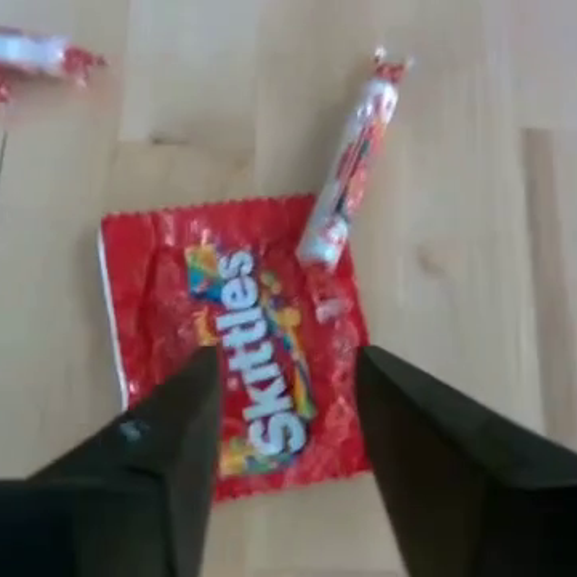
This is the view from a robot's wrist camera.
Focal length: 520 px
### Report the distance the red packet at column 210, row 286 lies ahead of the fingertips along the gripper's heading. [m]
Around 0.045 m to go.

### If the end effector should aim straight at the red packet at column 210, row 286, what in-plane move is needed? [m]
Roughly 0.022 m left and 0.003 m up.

